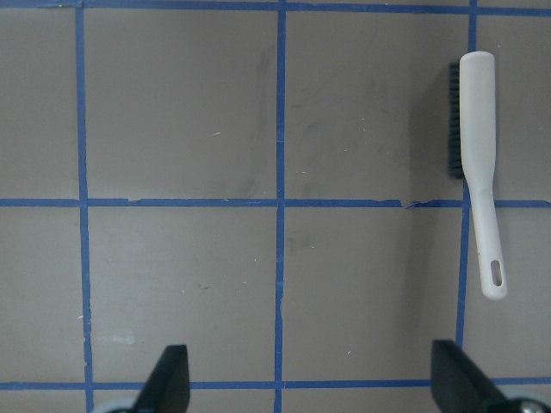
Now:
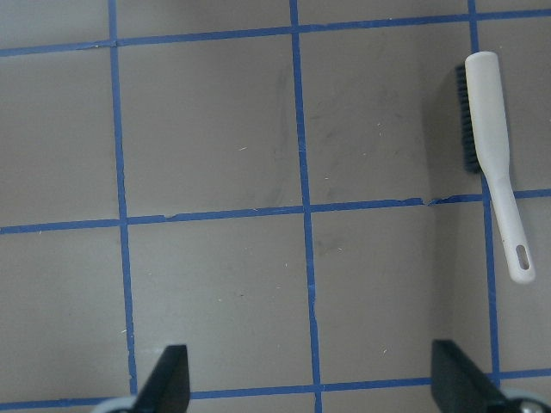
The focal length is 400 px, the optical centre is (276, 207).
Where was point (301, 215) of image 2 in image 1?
[274, 209]
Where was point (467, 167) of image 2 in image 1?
[450, 172]
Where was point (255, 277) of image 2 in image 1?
[221, 270]
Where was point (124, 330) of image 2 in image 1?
[80, 316]
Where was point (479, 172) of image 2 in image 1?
[461, 178]
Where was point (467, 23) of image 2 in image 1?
[466, 16]
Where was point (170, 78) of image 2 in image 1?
[142, 49]
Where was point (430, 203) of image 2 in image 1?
[409, 206]
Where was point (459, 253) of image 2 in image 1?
[433, 259]
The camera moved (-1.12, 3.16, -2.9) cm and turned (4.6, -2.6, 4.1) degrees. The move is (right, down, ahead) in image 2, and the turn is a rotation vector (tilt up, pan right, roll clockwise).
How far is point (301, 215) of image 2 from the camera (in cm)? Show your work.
Same point in image 1: (274, 209)
Lens distortion: small
With the camera's turn undone = (274, 209) rotated by (-4.6, 2.6, -4.1) degrees = (293, 241)
Parallax in y = 241 - 215 = 26 px
Pixels from centre = 241 - 207 = 34 px
Depth = (focal length * move down - pixels from centre * move ahead) / parallax = (400 * 3.16 - 34 * (-2.9)) / 26 = (1264 - (-98.6)) / 26 = 1362.6 / 26 = 52.4 cm
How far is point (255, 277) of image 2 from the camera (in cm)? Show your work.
Same point in image 1: (221, 270)
Lens distortion: small
With the camera's turn undone = (221, 270) rotated by (-4.6, 2.6, -4.1) degrees = (244, 306)
Parallax in y = 306 - 277 = 29 px
Pixels from centre = 306 - 207 = 99 px
Depth = (focal length * move down - pixels from centre * move ahead) / parallax = (400 * 3.16 - 99 * (-2.9)) / 29 = (1264 - (-287.1)) / 29 = 1551.1 / 29 = 53.5 cm
